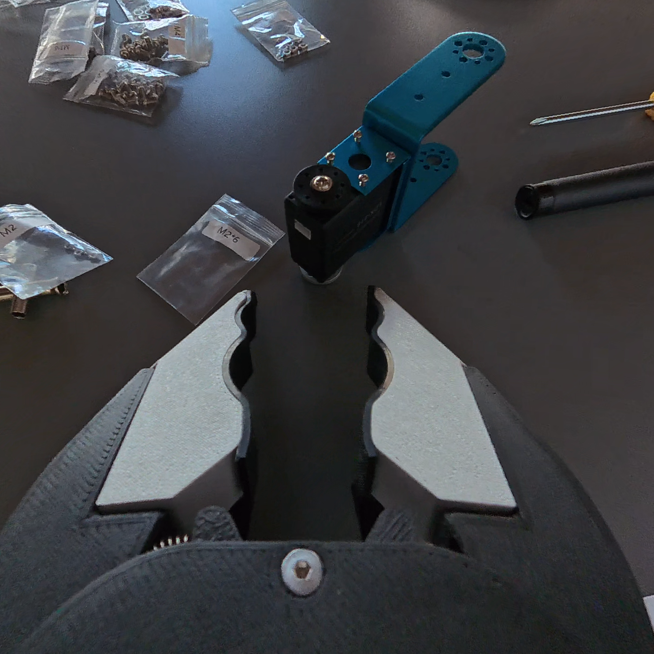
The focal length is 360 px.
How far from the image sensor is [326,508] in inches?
5.07

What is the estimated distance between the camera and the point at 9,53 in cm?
22.3

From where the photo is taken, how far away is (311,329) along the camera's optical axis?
6.10 inches

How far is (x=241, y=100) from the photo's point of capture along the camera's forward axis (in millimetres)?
211

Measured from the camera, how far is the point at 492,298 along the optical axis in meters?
0.164

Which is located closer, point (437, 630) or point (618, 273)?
point (437, 630)

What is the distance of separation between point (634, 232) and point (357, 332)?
0.147 m

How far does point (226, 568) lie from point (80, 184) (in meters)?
0.208

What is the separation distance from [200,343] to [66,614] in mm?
65

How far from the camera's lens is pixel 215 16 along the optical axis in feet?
0.796

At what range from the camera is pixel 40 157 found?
189 millimetres

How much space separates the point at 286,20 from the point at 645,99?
230 mm

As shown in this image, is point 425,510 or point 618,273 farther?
point 618,273

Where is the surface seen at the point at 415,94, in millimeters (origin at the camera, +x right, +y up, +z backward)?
(33, 87, -133)

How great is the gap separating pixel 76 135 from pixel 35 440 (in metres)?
0.169

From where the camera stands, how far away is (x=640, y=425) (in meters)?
0.144

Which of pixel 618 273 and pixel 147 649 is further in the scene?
pixel 618 273

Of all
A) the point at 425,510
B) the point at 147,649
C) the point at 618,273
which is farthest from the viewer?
the point at 618,273

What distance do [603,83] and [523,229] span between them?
131 millimetres

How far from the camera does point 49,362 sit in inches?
5.71

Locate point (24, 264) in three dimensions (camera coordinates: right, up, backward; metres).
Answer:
(-0.134, 0.028, -0.152)

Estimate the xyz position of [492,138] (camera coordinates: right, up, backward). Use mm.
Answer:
(92, 106, -203)

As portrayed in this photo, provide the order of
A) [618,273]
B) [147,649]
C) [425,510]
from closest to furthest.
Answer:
[147,649] → [425,510] → [618,273]
